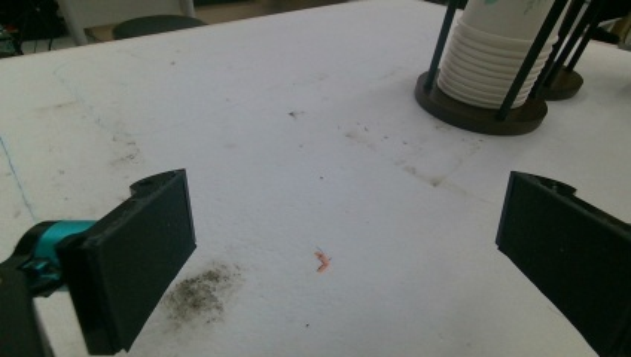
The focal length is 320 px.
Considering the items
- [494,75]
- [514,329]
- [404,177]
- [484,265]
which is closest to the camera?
[514,329]

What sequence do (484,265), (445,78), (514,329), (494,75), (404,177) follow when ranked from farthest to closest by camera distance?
1. (445,78)
2. (494,75)
3. (404,177)
4. (484,265)
5. (514,329)

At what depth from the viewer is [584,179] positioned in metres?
0.212

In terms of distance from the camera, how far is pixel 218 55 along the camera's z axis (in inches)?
13.59

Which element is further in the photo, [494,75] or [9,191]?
[494,75]

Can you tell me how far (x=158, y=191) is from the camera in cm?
8.2

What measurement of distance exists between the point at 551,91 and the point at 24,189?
16.05 inches

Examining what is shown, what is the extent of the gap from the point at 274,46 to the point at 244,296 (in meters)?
0.317

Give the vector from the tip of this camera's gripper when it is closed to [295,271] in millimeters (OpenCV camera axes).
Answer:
(-19, 34, 30)

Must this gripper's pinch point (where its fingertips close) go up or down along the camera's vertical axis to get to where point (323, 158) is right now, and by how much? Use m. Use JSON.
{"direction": "up", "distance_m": 0.021}

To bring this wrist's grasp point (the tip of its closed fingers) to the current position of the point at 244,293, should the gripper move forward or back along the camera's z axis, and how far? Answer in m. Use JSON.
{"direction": "forward", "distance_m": 0.020}

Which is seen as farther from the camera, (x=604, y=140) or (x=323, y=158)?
(x=604, y=140)

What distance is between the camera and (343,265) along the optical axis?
14.8 centimetres

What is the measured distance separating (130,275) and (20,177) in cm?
17.0

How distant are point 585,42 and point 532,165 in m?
0.198

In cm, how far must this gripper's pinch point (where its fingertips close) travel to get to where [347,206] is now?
6.5

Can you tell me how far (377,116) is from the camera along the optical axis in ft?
0.854

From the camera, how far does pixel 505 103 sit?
0.235m

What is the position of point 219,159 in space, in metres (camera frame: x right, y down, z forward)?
(-0.061, -0.012, 0.203)

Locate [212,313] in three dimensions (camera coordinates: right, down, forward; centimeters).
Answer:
(-4.0, 5.3, 12.6)

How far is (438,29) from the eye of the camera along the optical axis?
1.641 feet

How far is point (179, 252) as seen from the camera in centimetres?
9.0

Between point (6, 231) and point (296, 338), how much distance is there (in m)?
0.145

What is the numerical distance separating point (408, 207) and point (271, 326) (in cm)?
9.8

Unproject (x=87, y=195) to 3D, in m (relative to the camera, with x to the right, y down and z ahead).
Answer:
(-0.122, 0.009, 0.171)

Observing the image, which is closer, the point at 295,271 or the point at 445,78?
the point at 295,271

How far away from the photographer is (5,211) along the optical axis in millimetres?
159
